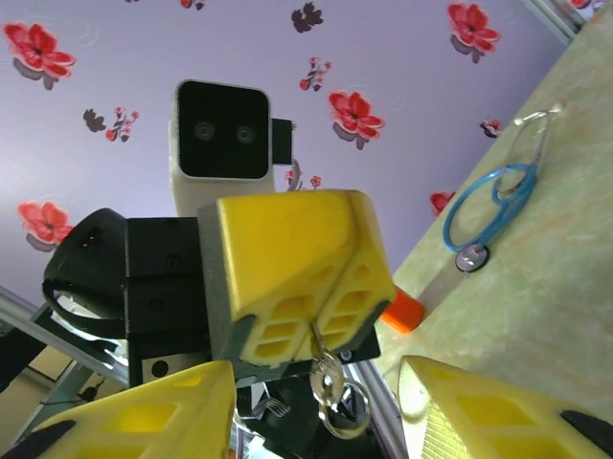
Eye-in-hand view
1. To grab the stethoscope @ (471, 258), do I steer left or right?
right
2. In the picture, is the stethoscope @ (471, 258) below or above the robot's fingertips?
above
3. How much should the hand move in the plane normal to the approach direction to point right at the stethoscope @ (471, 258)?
right 21.2 centimeters and down 16.7 centimeters
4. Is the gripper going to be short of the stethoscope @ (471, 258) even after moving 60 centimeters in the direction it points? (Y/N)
N
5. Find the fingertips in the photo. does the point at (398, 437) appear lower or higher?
lower
